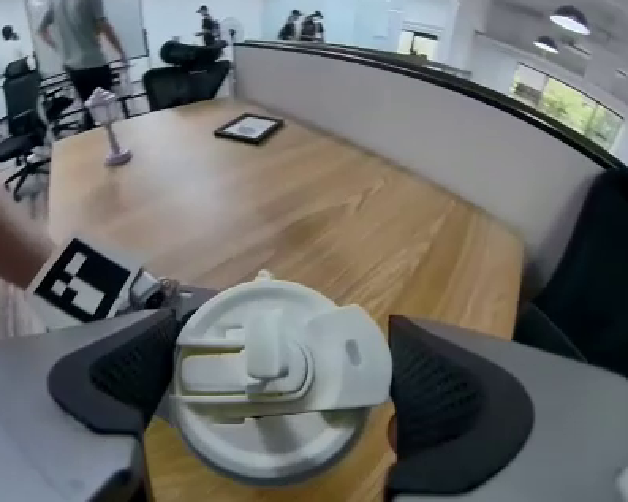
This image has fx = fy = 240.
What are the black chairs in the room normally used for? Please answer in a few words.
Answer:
Sitting on
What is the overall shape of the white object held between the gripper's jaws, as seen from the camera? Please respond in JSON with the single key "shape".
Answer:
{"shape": "round"}
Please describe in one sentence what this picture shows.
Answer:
A gripper holds a round white object with a lid-like top above a wooden table in an office, with people and chairs in the background.
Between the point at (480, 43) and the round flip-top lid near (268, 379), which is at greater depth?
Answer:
point at (480, 43)
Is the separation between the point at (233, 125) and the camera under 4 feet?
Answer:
Yes.
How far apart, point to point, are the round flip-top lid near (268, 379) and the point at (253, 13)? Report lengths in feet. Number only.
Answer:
24.4
